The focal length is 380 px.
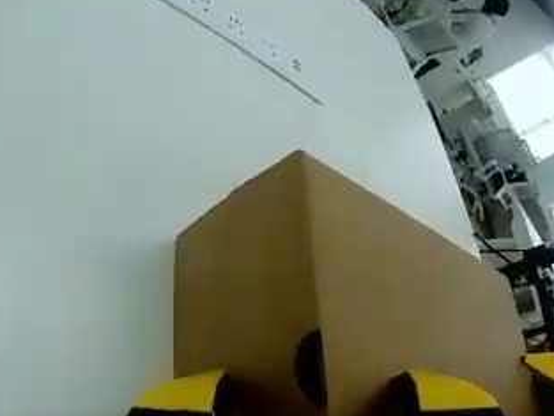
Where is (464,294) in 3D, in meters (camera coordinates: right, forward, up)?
(0.107, 0.191, -0.050)

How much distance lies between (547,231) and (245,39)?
4672 millimetres

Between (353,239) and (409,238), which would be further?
(409,238)

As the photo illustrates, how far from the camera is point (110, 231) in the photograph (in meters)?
0.166

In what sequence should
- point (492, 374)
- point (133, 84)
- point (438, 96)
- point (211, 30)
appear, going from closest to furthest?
point (492, 374)
point (133, 84)
point (211, 30)
point (438, 96)

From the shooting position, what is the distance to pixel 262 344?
11.3 centimetres

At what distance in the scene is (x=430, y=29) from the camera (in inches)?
94.04

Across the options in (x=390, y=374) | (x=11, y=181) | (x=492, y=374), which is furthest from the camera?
(x=492, y=374)

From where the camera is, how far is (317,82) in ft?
1.328

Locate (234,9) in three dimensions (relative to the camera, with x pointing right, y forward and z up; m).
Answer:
(-0.047, 0.344, 0.203)

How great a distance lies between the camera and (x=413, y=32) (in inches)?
96.17

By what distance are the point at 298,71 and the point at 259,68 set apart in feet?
0.227

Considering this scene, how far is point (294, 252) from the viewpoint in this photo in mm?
116

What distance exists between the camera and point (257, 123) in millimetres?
289

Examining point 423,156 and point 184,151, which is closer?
point 184,151

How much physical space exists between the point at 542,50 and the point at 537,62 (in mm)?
276

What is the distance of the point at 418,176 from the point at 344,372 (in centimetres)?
48.1

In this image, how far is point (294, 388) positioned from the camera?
97 mm

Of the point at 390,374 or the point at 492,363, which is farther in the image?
the point at 492,363

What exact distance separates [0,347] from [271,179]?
127 mm

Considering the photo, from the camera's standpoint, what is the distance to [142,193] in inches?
7.40

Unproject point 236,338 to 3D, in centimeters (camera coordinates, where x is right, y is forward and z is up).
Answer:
(-1.5, 12.3, -4.5)

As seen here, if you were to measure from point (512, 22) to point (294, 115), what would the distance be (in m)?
6.417
